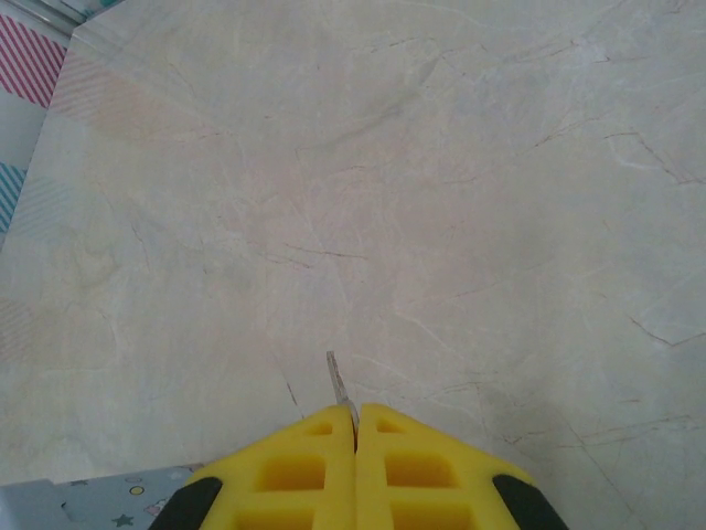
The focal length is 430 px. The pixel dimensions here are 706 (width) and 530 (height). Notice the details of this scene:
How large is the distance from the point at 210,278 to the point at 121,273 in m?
0.105

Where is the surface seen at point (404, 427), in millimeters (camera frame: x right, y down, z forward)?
(10, 29, 79)

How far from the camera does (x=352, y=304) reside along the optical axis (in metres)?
0.162

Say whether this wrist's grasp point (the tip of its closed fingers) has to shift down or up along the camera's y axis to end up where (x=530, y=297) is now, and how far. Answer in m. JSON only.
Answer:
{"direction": "up", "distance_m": 0.026}

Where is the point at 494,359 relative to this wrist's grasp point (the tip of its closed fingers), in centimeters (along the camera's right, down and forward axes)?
(4.1, -0.8, 3.3)

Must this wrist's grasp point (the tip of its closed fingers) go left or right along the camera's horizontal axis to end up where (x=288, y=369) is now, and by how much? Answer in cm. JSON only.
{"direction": "left", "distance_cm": 2.5}

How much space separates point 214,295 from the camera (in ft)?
0.717

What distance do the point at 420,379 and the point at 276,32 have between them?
20.2 centimetres

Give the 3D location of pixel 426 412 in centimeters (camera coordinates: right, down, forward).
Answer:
(2.5, 4.5, 13.5)

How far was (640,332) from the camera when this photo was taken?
10.5 centimetres

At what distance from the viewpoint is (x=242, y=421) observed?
186mm

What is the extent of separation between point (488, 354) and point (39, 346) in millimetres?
380

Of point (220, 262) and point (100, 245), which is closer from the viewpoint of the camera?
point (220, 262)

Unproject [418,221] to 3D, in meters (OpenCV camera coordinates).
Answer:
(0.025, -0.016, 0.152)

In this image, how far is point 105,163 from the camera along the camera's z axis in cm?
35.5

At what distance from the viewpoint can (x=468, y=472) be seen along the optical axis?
64 mm

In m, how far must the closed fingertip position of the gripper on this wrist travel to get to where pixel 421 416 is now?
0.050

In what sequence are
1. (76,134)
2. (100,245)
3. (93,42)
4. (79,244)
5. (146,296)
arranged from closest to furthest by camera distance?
(146,296), (100,245), (79,244), (76,134), (93,42)

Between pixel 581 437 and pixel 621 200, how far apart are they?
0.205 ft

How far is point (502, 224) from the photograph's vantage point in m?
0.133

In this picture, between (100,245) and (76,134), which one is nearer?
(100,245)

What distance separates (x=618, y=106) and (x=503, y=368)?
0.080 metres

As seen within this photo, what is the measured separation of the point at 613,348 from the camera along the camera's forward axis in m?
0.108

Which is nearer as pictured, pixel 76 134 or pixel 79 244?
pixel 79 244

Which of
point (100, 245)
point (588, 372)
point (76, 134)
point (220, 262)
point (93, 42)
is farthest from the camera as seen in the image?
point (93, 42)

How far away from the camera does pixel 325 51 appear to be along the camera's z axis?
0.206 meters
